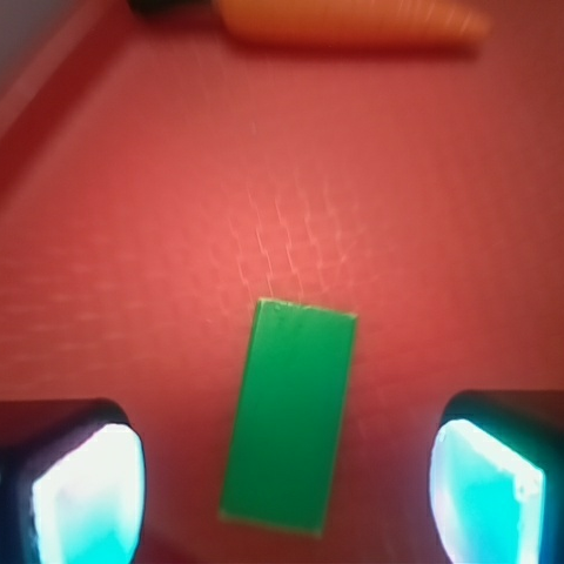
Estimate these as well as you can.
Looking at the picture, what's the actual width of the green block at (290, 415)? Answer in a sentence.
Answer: Measured across, the green block at (290, 415) comes to 0.031 metres.
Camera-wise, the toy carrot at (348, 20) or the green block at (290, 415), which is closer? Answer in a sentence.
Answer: Measured from the camera, the closer of the toy carrot at (348, 20) and the green block at (290, 415) is the green block.
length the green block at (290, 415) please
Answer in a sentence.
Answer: The longest visible dimension of the green block at (290, 415) is 0.064 metres.
